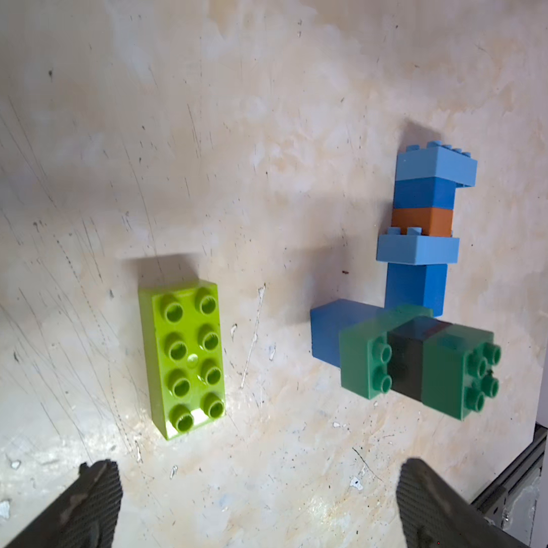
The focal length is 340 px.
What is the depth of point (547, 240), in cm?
50.6
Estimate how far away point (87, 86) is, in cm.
13.2
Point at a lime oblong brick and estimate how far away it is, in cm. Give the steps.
Location: (183, 361)
Endpoints: (177, 283), (192, 429)
Size in the image = √((192 − 177)² + (429 − 283)²) = 147 px
Physical size ≈ 6.2 cm
Distance = focal length × physical size / size in the image = 340 × 6.2 / 147 = 14.3 cm
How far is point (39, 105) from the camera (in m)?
0.12
